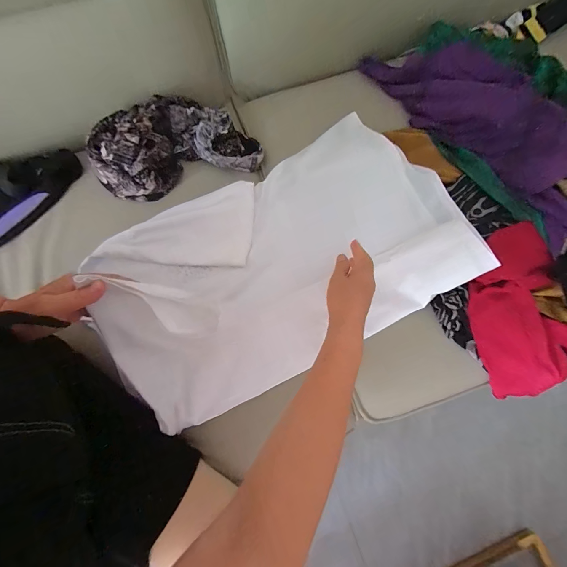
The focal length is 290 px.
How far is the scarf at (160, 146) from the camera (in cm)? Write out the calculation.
Edges: (100, 182), (254, 138)
Physical size: about 29.2 cm
Apparent size = sqrt((254 - 100)^2 + (182 - 138)^2) = 160 px
Depth = focal length * physical size / apparent size = 290 * 29.2 / 160 = 52.9 cm
